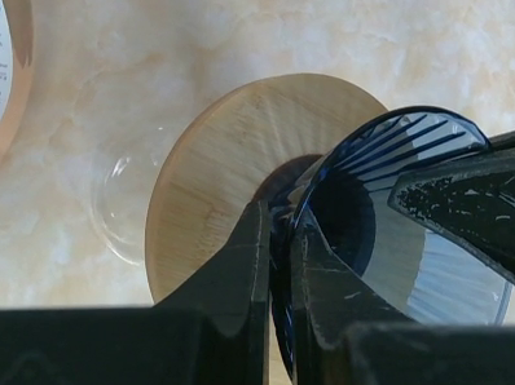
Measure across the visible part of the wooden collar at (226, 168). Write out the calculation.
True size: about 8.8 cm
Opposite edges: (145, 237), (333, 77)
Size in pixels = sqrt((333 - 145)^2 + (237 - 77)^2) = 247 px
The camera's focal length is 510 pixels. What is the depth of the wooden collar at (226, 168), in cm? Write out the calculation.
Depth = focal length * true size / size in pixels = 510 * 8.8 / 247 = 18.2 cm
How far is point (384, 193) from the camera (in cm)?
18.1
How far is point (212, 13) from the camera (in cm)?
31.7
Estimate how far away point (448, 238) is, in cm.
17.0
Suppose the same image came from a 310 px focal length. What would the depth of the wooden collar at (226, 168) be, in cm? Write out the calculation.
Depth = focal length * true size / size in pixels = 310 * 8.8 / 247 = 11.0 cm
